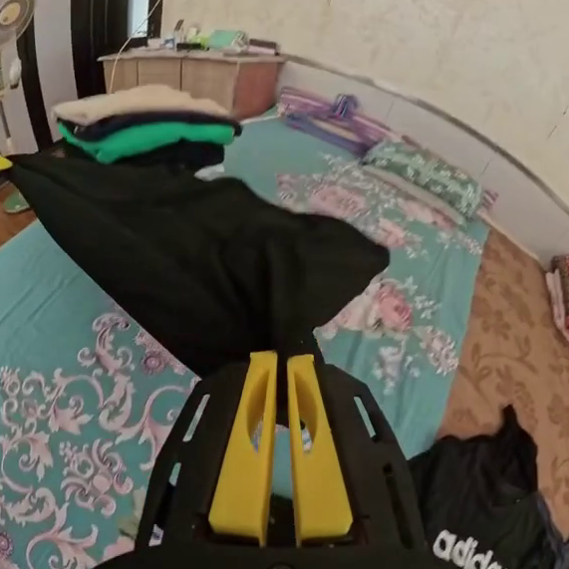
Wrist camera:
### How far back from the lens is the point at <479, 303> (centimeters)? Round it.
96 centimeters

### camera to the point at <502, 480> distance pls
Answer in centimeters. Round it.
50 centimeters

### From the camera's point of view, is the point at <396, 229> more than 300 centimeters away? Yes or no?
No

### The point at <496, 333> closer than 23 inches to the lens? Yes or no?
No

